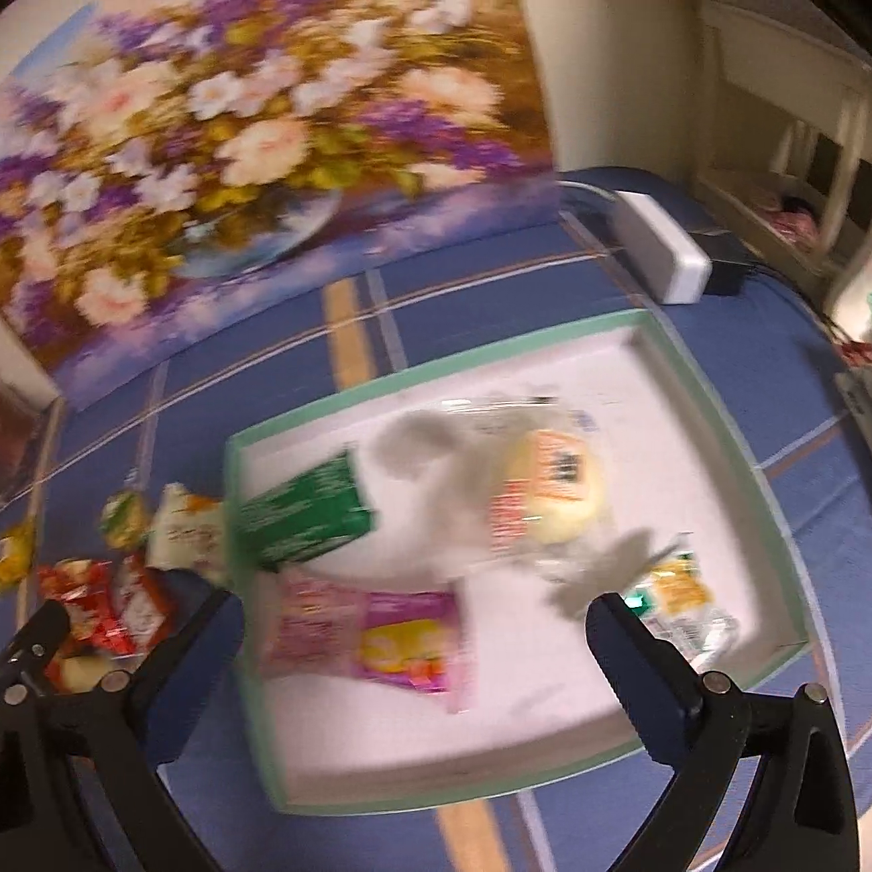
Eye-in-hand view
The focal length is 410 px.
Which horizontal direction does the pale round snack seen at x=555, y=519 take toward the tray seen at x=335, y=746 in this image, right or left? Left.
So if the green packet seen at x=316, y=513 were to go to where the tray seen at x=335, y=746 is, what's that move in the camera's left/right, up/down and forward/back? Right by 1 cm; down by 13 cm; back by 3 cm.
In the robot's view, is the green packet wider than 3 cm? Yes.
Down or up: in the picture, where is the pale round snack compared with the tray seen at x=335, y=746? Up.
